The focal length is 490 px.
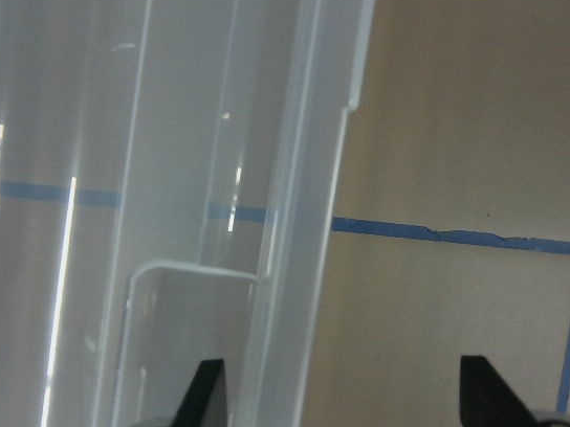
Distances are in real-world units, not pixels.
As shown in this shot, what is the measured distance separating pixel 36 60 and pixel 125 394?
8.86 inches

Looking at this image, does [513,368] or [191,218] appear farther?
[513,368]

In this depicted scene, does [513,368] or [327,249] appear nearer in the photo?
[327,249]

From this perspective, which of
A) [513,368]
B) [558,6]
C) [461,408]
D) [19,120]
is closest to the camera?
[461,408]

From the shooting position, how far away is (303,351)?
0.353 meters

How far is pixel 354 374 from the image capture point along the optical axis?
36.0 centimetres

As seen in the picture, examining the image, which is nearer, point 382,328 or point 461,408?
point 461,408

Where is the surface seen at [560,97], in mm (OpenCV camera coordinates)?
(205, -86, 353)

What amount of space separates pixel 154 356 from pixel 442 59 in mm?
286

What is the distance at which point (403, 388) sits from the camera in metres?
0.365

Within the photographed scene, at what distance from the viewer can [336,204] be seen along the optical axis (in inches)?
13.50

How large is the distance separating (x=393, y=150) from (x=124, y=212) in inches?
7.45

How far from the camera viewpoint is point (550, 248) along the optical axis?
14.42 inches

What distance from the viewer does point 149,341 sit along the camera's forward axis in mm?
332

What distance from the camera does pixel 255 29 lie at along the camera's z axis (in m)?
0.322

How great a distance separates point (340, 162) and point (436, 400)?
196mm

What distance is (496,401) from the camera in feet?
0.396

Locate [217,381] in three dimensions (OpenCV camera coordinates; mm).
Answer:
(-19, 48, 140)

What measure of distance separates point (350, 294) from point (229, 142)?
0.138 metres

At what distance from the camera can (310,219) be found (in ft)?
1.122

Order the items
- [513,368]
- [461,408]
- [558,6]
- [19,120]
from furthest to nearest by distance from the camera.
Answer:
[513,368], [558,6], [19,120], [461,408]

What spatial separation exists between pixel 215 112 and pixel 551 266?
277 mm

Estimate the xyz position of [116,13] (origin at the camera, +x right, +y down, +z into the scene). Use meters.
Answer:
(-0.107, -0.128, 0.311)
